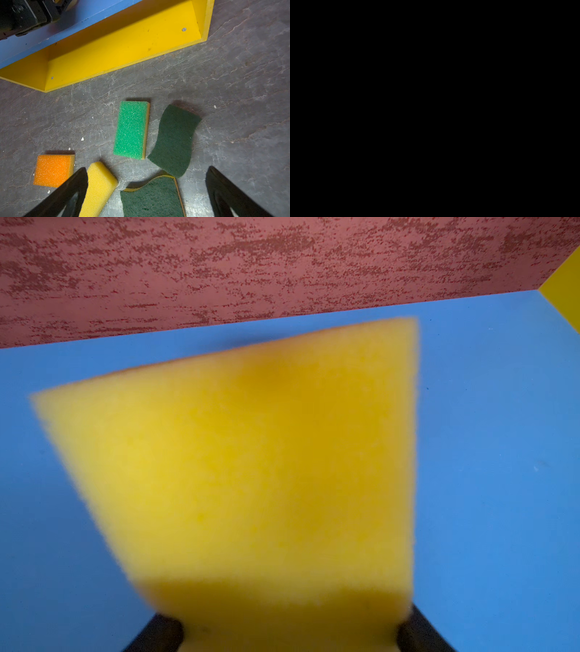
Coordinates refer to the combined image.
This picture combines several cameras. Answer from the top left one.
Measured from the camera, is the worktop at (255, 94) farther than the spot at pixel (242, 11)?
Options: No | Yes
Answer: No
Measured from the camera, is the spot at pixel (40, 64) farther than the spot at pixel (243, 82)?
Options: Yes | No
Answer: Yes
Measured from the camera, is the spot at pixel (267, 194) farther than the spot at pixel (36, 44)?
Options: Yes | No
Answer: No
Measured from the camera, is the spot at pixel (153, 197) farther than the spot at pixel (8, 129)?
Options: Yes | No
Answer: No
